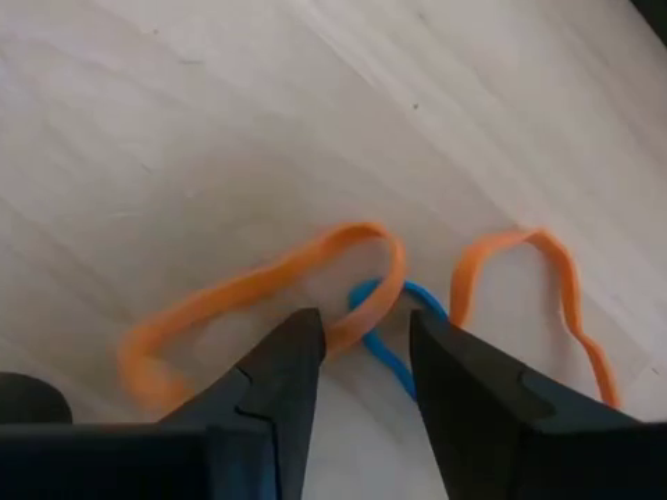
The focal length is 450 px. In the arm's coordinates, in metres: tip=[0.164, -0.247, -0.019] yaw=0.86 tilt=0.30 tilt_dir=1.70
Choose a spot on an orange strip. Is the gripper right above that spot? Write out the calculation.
Orange strip: pixel (500, 242)
Going straight down, the gripper lands at: (363, 328)
Error right in the image: about 0.027 m
Error up in the image: about 0.022 m
Image right, in the arm's axes = (cos(yaw), sin(yaw)) = (cos(0.86), sin(0.86)) = (0.652, 0.758)
Image up, in the arm's axes = (-sin(yaw), cos(yaw)) = (-0.758, 0.652)
Move = error right * image right + error up * image up = 0.027 * (0.652, 0.758) + 0.022 * (-0.758, 0.652) = (0.001, 0.035) m
Goal = tip + move = (0.164, -0.247) + (0.001, 0.035) = (0.165, -0.212) m
Distance to move = sqrt(0.001^2 + 0.035^2) = 0.035 m
Lined up (within 0.02 m)? 0.035 >= 0.02, so no
